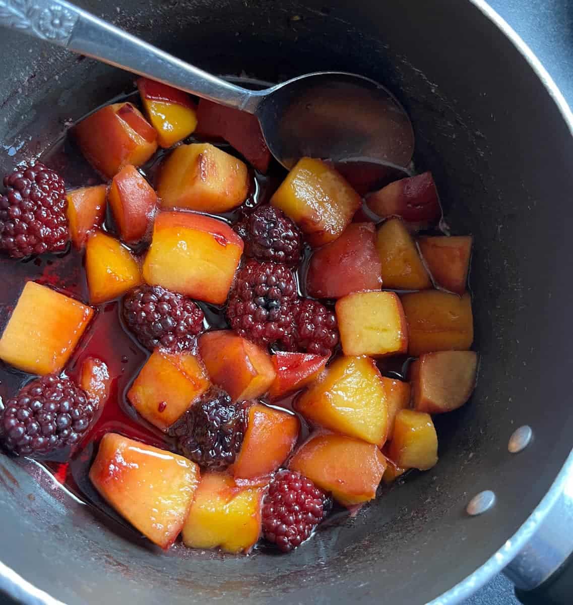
viewer distance to the peach chunk at pixel (145, 486) (inches)	9.4
depth of the blackberry at pixel (261, 302) (inches)	9.8
point (199, 117) depth value (inches)	10.5
